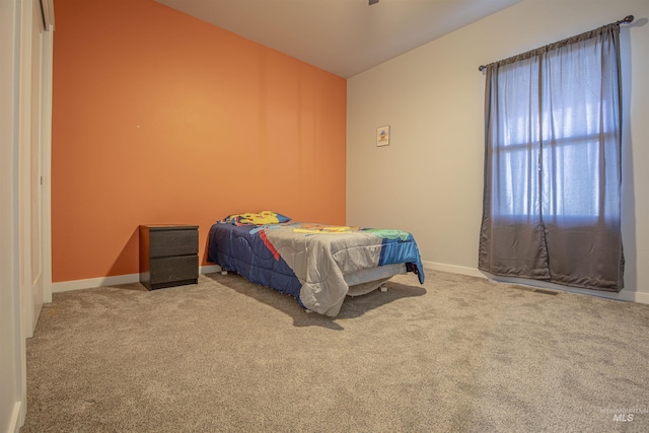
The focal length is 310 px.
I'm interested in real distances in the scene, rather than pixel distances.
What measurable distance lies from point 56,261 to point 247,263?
5.31ft

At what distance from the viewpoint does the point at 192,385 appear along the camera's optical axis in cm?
130

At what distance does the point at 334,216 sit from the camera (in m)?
4.82

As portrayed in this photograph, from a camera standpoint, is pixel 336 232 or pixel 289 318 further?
pixel 336 232

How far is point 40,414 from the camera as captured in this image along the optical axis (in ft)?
3.61

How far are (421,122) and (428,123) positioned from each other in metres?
0.11

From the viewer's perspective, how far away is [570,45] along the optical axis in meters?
2.72

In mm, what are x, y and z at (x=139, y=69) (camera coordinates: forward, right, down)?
(3037, -1822, -1448)

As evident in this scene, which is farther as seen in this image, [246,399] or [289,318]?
[289,318]

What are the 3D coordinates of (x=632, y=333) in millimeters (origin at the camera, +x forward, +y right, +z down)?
(1880, 1876, 711)

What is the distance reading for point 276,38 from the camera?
3.74m

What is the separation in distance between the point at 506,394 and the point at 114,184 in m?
3.36

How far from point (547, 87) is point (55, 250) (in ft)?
15.2

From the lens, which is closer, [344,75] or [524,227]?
[524,227]

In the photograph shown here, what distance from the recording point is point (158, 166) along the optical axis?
3166 mm

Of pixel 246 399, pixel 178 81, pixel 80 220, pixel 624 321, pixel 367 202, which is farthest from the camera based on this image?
pixel 367 202

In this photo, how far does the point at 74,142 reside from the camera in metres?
2.72

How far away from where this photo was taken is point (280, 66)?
4.10m

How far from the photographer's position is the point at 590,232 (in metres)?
2.62

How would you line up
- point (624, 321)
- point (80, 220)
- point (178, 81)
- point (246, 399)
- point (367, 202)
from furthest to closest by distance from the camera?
1. point (367, 202)
2. point (178, 81)
3. point (80, 220)
4. point (624, 321)
5. point (246, 399)

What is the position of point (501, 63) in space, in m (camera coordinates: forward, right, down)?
(3.15, 1.81, -1.57)

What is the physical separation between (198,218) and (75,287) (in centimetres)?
123

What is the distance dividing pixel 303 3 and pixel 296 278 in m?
2.71
